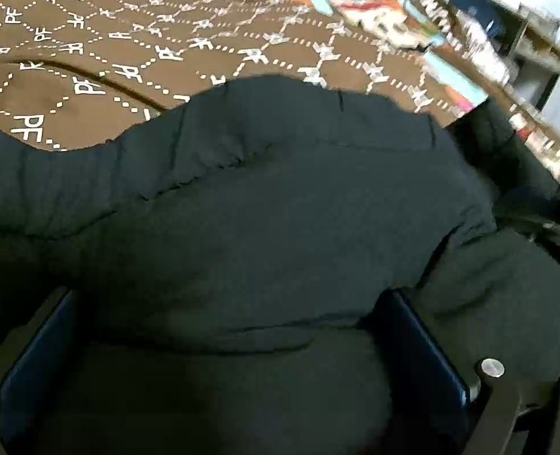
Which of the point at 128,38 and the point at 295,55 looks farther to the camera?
the point at 295,55

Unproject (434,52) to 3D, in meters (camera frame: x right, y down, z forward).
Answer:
(0.469, -0.486, 0.858)

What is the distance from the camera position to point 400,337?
105mm

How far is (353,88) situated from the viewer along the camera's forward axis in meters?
0.401

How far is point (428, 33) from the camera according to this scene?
0.927 metres

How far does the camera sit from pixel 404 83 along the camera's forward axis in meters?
0.430

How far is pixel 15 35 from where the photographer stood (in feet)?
1.065

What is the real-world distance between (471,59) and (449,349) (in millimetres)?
1183

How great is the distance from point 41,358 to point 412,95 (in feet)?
1.560

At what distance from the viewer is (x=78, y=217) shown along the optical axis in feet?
0.386

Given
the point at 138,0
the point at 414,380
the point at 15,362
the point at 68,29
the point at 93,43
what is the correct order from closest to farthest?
the point at 15,362 < the point at 414,380 < the point at 93,43 < the point at 68,29 < the point at 138,0

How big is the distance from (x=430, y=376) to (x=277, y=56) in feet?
1.306

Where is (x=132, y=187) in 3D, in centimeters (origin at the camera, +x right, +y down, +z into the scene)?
(-5.6, -1.5, 12.4)

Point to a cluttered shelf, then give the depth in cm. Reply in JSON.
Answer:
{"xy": [508, 31], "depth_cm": 106.8}

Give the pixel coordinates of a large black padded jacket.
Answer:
[227,216]

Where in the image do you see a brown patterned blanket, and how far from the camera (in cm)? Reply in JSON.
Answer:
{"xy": [170, 43], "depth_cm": 36.7}

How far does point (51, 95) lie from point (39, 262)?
189mm

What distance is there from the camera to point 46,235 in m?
0.113

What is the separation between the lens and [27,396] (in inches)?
2.49

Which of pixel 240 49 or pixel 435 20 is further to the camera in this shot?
pixel 435 20
